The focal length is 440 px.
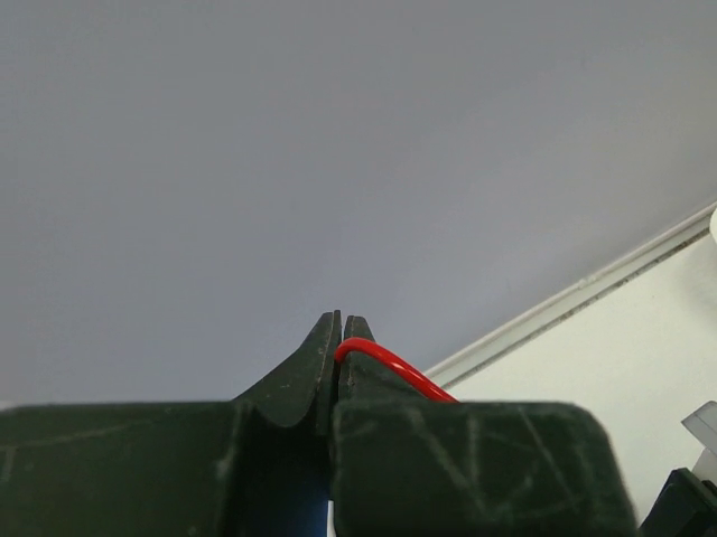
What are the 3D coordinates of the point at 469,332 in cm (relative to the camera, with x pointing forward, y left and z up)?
(63.3, -15.6, -8.4)

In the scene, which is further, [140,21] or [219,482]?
[140,21]

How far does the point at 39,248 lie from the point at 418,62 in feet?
1.13

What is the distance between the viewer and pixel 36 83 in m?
0.28

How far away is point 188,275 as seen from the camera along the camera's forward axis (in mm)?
415

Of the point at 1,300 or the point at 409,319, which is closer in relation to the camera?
the point at 1,300

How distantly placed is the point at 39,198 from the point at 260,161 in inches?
6.58

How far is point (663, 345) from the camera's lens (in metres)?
0.54

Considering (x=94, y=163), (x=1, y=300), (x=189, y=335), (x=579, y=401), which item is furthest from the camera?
(x=579, y=401)

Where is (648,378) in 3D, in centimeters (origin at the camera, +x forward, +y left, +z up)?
(52.3, -34.5, -12.5)

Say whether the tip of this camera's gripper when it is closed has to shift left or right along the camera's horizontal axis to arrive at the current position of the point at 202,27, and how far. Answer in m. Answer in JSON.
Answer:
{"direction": "left", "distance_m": 0.102}

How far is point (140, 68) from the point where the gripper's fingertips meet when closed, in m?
0.26

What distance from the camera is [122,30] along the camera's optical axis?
0.918 ft

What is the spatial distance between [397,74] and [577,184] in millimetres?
280

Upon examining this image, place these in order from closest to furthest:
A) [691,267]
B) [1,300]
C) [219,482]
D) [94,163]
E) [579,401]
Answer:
1. [219,482]
2. [94,163]
3. [1,300]
4. [579,401]
5. [691,267]

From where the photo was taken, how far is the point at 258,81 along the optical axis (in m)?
0.33

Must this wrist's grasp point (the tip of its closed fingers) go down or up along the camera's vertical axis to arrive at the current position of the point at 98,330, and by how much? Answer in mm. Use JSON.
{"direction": "down", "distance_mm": 38}

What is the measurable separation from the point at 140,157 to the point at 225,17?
121 mm

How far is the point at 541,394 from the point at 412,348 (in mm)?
176

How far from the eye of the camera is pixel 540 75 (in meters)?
0.41

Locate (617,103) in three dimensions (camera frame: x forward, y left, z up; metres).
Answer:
(0.461, -0.272, 0.182)

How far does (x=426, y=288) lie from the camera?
542 mm

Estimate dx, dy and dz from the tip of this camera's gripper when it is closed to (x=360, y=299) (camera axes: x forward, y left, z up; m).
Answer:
(0.364, -0.004, -0.012)

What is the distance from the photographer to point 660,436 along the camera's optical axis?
0.48 meters

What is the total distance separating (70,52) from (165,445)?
0.34 meters

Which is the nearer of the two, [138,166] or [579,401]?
[138,166]

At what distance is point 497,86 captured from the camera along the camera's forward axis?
40.0 centimetres
